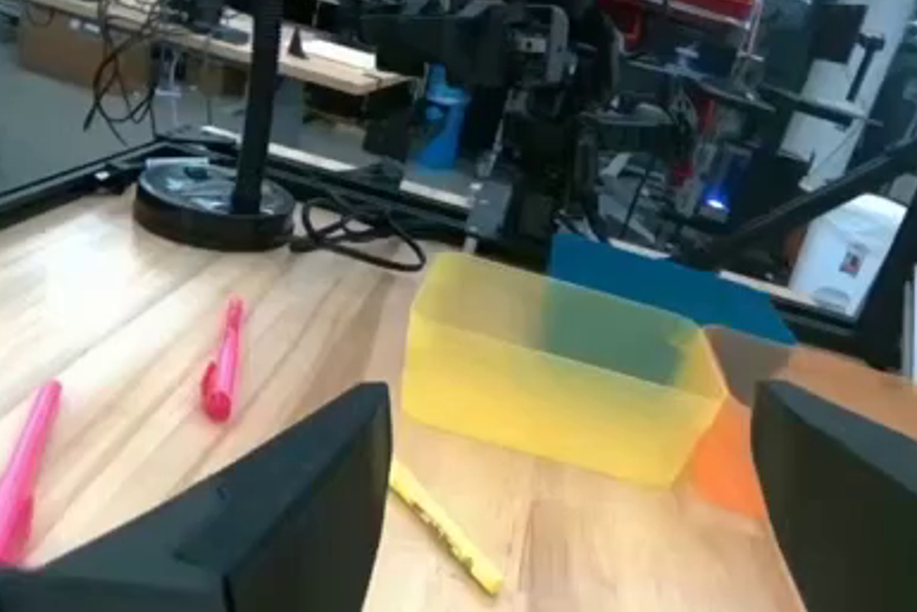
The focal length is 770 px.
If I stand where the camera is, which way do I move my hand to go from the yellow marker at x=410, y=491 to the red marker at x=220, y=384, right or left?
left
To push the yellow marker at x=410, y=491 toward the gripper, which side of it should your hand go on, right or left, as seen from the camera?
left
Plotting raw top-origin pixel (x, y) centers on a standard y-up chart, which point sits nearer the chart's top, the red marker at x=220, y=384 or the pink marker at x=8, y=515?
the pink marker
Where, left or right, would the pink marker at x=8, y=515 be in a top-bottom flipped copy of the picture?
left
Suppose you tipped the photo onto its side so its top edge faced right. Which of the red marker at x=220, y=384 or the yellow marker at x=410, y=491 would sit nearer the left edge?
the yellow marker
